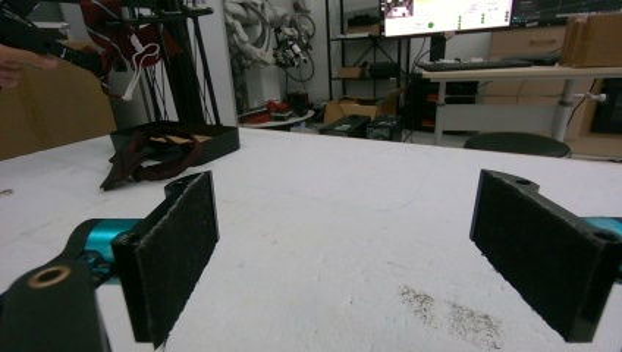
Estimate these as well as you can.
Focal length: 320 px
Q1. Is the camera closer to the tray at (213, 140) than to the spot at pixel (304, 297)?
A1. No

Q2. How much farther away does the spot at pixel (55, 91) sit than the spot at pixel (415, 223), in centimetres?
A2. 122.0 cm

Q3. Between the spot at pixel (150, 323) and the spot at pixel (493, 276), how much farther out is the latter, in centimetres?
A3. 12.8 cm

